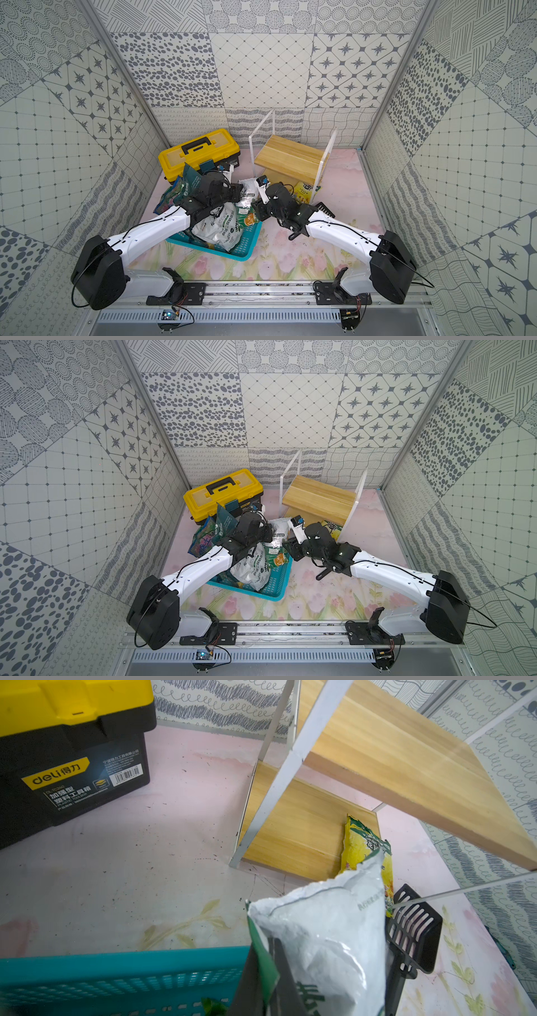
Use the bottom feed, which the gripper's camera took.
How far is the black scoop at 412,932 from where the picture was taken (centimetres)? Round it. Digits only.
36
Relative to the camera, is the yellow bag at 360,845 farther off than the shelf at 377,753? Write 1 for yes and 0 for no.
1
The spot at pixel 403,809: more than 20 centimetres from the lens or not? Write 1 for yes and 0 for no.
0
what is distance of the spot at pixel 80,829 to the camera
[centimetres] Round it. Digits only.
24
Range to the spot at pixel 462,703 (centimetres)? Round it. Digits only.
52
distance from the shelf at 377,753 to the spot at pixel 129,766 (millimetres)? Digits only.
289
